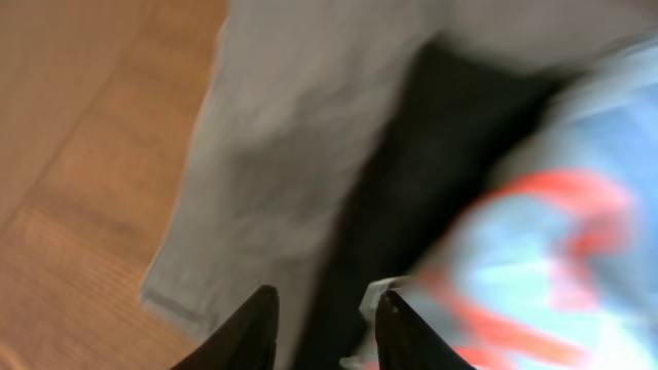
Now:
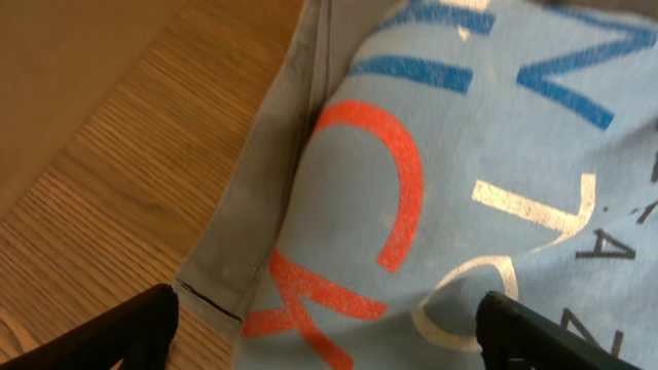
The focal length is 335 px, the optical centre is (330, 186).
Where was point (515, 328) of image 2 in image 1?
on the gripper
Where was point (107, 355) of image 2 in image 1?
on the gripper
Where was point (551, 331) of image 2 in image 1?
on the gripper
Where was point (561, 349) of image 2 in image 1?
on the gripper
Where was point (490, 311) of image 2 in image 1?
on the gripper
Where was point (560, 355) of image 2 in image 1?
on the gripper
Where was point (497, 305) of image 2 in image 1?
on the gripper
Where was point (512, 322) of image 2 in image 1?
on the gripper
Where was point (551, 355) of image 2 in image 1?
on the gripper
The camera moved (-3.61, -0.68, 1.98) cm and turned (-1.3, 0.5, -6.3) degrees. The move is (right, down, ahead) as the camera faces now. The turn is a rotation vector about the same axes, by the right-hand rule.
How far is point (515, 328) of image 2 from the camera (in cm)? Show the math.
Same point in image 1: it moves with the camera, so can't triangulate
Depth by eye ≈ 7.7 cm
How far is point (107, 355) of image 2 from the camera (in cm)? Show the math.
Same point in image 1: it moves with the camera, so can't triangulate
Depth by eye ≈ 6.7 cm
